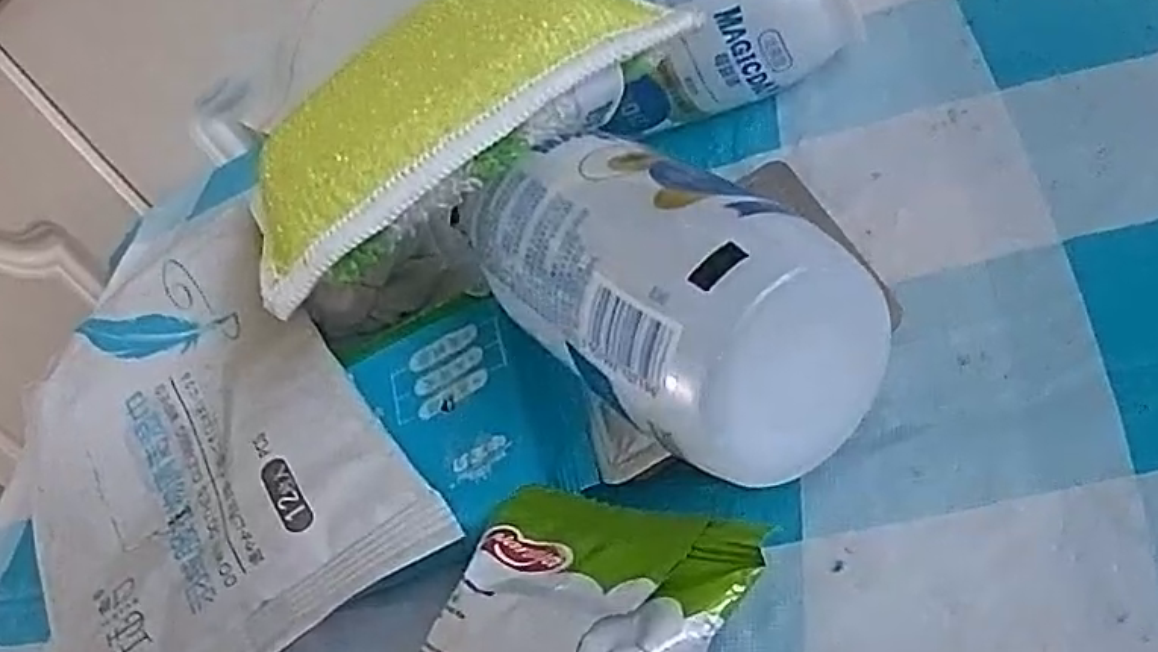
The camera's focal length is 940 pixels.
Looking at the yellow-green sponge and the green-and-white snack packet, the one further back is the yellow-green sponge.
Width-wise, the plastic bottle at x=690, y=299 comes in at 3.7 centimetres.
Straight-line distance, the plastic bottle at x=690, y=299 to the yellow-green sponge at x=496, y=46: 7.5 centimetres.
